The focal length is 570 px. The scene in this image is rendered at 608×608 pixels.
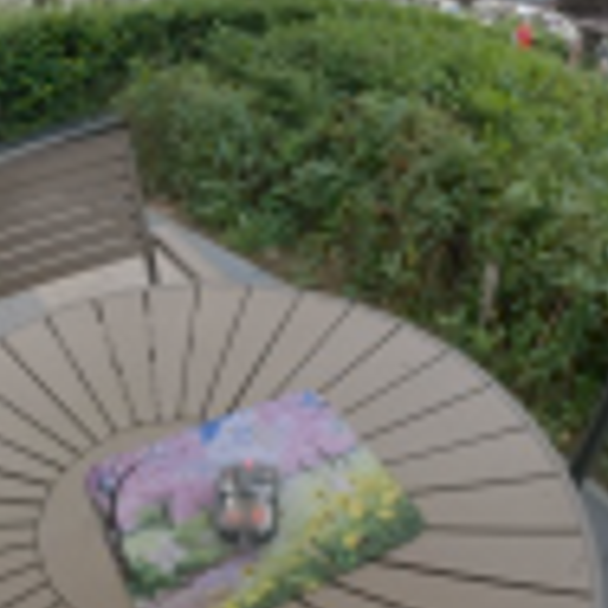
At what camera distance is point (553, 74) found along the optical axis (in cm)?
277.6

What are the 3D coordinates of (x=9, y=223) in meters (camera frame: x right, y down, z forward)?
(-0.627, -0.210, 1.118)

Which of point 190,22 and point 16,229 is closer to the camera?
point 16,229

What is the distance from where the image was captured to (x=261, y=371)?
2.185ft

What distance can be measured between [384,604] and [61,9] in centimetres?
381.2

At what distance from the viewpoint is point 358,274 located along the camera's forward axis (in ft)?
7.46

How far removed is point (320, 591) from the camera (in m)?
0.43

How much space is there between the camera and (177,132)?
274.7 centimetres

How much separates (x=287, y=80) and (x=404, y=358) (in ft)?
7.71

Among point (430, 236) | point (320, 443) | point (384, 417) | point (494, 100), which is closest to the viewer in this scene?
point (320, 443)

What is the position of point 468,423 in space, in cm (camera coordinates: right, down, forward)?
(18.7, 12.7, 61.0)

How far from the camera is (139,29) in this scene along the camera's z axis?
134.87 inches

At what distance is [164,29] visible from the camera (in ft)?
11.59

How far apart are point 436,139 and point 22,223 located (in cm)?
150.0

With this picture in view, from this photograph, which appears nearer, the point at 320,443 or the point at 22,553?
the point at 22,553

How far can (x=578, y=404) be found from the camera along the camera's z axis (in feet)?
5.32

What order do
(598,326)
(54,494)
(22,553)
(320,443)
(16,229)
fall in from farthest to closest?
(598,326)
(16,229)
(320,443)
(54,494)
(22,553)

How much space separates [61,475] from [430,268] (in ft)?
5.69

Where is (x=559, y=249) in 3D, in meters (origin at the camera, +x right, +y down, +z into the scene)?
(0.794, -0.212, 1.649)

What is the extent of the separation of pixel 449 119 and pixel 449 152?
0.24 meters

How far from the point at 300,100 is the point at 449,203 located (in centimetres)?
105.9

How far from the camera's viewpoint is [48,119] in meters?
3.30

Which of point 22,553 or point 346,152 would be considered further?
point 346,152
